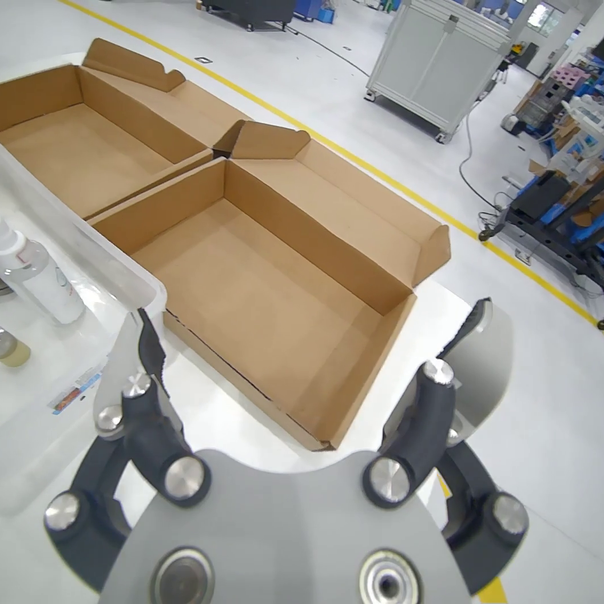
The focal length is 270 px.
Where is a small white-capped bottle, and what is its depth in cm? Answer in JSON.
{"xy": [23, 261], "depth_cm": 20.6}
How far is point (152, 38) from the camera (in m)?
2.127
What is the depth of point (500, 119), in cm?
336.9
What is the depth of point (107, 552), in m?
0.057
